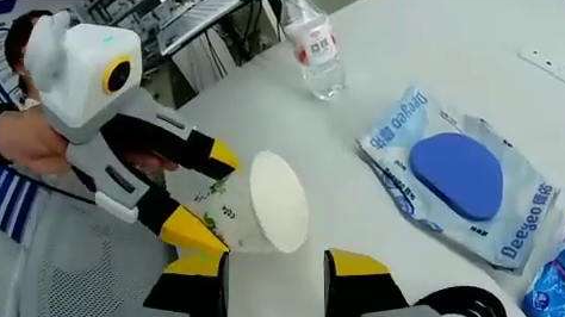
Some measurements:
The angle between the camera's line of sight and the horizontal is 44 degrees.
